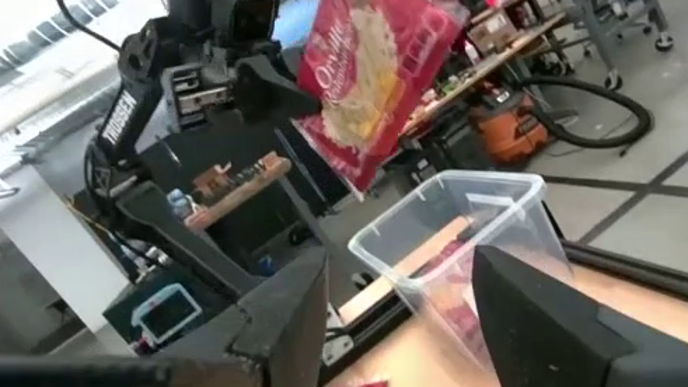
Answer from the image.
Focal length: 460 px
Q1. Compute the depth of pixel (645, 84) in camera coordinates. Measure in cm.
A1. Estimated at 303.7 cm.

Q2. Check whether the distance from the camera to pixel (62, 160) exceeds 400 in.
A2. no

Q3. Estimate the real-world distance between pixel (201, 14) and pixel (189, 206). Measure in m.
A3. Straight line: 2.728 m.

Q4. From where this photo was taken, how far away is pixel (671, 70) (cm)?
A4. 297.3 cm or so.

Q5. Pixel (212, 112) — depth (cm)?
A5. Close to 39.5 cm.

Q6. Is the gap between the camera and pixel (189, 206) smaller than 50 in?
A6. no

